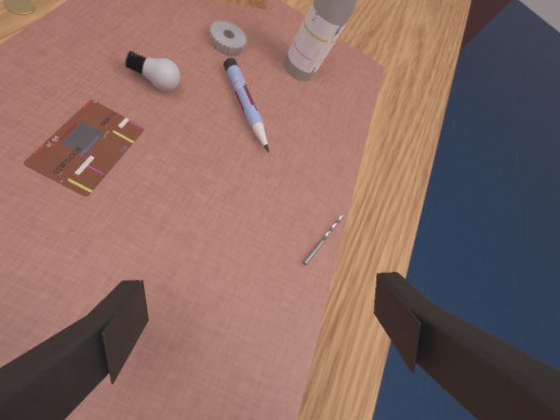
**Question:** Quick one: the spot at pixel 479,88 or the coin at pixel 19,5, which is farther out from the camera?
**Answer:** the spot at pixel 479,88

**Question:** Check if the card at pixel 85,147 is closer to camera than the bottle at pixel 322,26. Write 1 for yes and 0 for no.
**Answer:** 1

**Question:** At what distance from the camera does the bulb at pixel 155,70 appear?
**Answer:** roughly 0.290 m

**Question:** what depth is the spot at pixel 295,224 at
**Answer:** roughly 0.311 m

